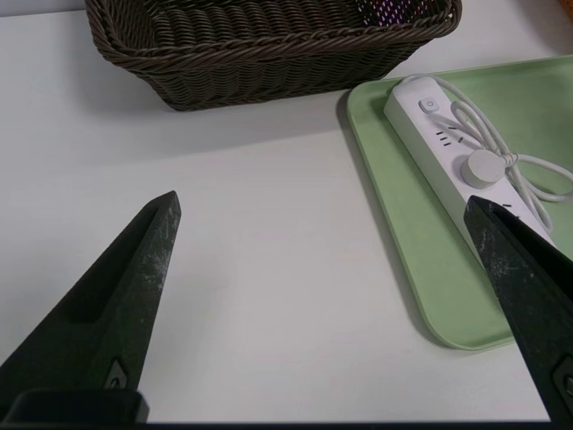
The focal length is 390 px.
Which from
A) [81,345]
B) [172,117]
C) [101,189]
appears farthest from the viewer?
[172,117]

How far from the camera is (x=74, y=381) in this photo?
6.3cm

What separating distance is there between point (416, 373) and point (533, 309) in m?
0.22

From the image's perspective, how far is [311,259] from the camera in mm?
320

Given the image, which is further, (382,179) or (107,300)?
(382,179)

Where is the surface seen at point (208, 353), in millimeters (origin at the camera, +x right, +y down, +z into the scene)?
(-57, 102, 283)

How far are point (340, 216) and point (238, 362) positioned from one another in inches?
5.78

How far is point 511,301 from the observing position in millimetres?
100

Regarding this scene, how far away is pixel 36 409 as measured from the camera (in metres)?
0.06

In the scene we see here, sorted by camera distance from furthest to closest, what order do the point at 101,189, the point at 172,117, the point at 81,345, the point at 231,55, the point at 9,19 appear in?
the point at 9,19, the point at 172,117, the point at 101,189, the point at 231,55, the point at 81,345

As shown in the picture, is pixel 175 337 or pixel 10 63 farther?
pixel 10 63

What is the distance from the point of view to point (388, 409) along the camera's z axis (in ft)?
0.90

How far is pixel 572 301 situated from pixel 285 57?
0.27 metres

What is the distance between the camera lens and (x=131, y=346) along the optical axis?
0.09 meters

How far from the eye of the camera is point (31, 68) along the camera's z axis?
1.272 feet

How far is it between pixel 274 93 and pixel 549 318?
0.33 meters

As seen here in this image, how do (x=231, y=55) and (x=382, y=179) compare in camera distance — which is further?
(x=382, y=179)

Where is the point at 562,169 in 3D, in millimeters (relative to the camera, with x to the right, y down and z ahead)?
(242, -40, 331)

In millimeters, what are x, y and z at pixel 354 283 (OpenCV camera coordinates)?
(56, 56, 314)

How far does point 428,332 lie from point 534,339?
227 mm

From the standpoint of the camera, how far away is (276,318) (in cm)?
29.7

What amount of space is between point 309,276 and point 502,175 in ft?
0.58

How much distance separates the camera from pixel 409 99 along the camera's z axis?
35.9 cm
